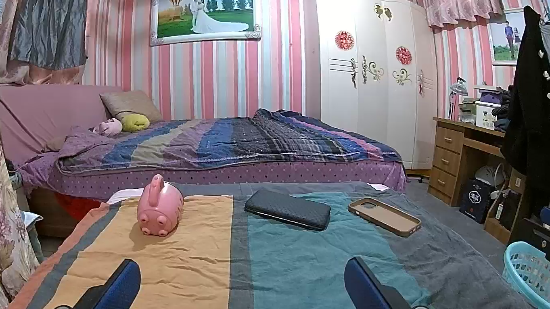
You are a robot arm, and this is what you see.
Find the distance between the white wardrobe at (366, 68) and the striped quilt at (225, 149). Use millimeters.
Just about 1982mm.
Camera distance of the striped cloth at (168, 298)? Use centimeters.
25.6cm.
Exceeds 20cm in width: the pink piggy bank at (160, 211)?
No.
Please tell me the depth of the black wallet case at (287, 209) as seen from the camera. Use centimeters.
Roughly 44.4cm from the viewpoint.
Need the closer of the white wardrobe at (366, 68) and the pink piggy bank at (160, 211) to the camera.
That would be the pink piggy bank.
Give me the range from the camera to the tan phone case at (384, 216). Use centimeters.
Its depth is about 42.4cm.
